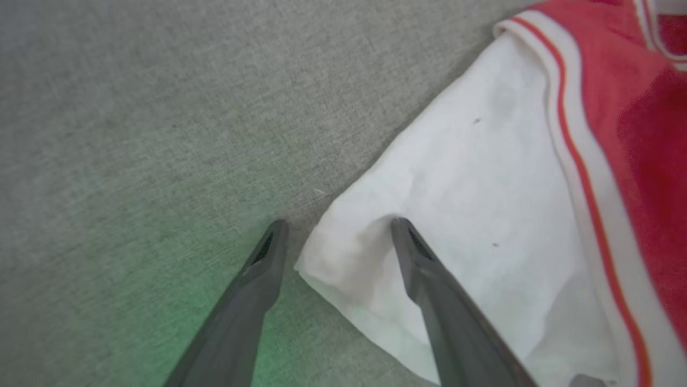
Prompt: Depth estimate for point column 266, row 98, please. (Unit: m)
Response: It's about 0.106 metres away.

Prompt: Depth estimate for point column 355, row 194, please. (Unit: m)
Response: It's about 0.106 metres away.

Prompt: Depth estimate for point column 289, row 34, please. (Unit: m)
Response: It's about 0.109 metres away.

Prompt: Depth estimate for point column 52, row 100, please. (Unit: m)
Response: It's about 0.096 metres away.

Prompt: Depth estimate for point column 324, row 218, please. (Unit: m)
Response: It's about 0.105 metres away.

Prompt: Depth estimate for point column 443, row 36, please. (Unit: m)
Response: It's about 0.117 metres away.

